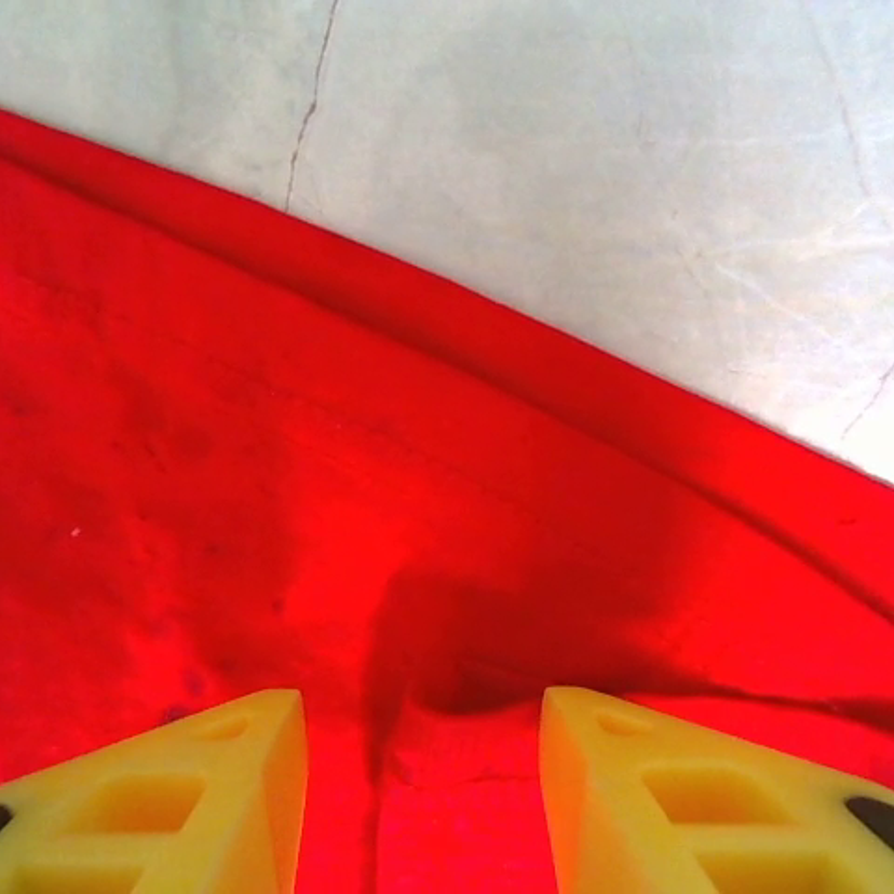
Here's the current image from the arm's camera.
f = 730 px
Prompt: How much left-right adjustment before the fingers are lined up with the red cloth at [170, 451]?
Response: 3.4 cm to the left

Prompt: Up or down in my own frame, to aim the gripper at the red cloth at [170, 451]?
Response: up

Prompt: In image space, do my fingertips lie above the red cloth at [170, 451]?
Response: no

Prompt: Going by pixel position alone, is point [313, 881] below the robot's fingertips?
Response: yes

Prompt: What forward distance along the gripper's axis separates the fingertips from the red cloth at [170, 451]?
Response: 2.2 cm

